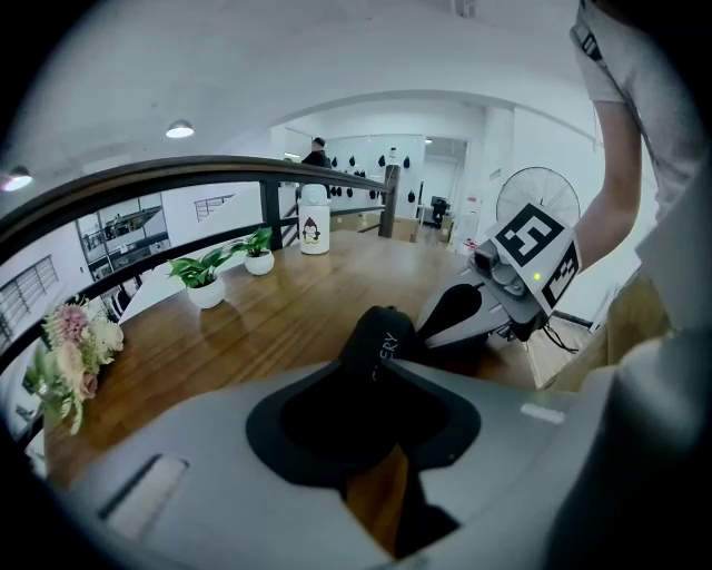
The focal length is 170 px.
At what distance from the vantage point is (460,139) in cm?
252.9

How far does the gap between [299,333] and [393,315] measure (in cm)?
12.2

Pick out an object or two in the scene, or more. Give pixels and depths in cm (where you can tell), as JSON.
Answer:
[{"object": "white bottle", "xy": [315, 218], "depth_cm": 40.1}, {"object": "dark curved railing", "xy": [166, 174]}]

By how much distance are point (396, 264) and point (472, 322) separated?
290mm

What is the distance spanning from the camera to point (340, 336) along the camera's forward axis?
206 mm

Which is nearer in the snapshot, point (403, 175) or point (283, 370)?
point (283, 370)

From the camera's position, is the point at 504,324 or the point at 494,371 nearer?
the point at 504,324

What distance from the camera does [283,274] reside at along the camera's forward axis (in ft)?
1.11

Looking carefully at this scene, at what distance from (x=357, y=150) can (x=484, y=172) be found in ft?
9.04

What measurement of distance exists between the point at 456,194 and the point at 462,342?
5.14 metres

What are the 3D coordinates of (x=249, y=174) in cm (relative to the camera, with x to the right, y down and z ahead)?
(-33.5, -33.1, 41.1)

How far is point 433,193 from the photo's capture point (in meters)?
4.20

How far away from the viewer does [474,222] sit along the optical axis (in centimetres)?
235.7

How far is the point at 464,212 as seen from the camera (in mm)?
2550

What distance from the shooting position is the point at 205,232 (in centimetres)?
134.9

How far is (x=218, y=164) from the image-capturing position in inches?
12.32

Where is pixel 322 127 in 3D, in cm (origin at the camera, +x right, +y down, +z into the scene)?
(-88.3, -371.9, 315.2)

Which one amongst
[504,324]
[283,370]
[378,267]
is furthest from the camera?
[378,267]
